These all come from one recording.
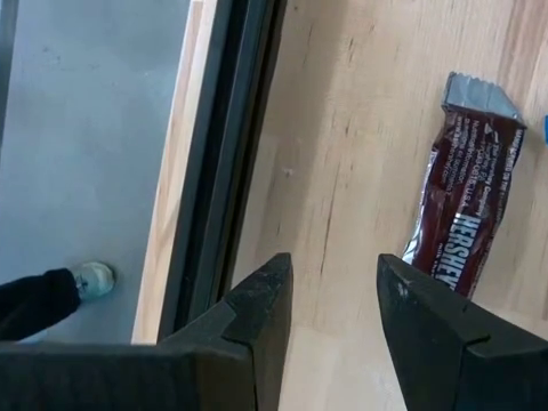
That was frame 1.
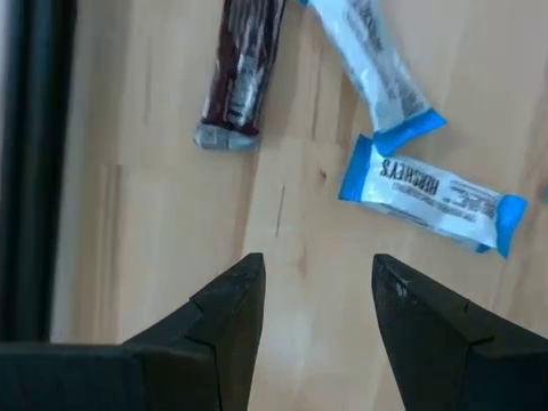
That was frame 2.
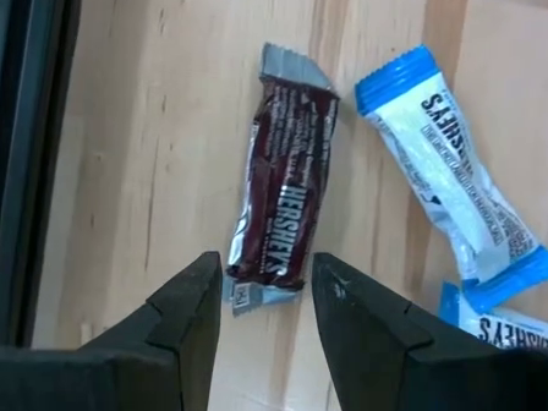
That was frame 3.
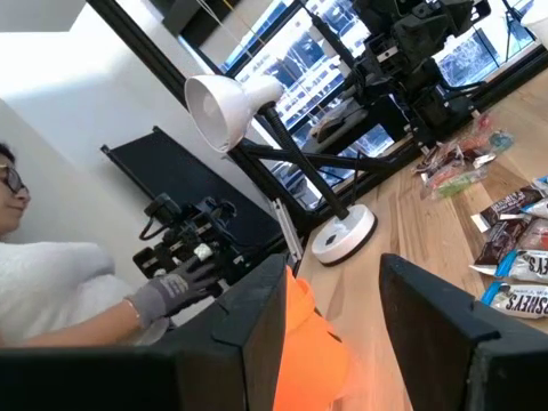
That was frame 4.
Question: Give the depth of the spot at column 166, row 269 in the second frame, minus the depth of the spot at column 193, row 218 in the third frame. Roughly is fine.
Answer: 55 mm

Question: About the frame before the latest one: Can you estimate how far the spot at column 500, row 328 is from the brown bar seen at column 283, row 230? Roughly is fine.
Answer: about 81 mm

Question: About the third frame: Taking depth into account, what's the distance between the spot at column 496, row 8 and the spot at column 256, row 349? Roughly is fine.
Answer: about 152 mm

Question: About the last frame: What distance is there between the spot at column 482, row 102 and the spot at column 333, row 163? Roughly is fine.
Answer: about 304 mm

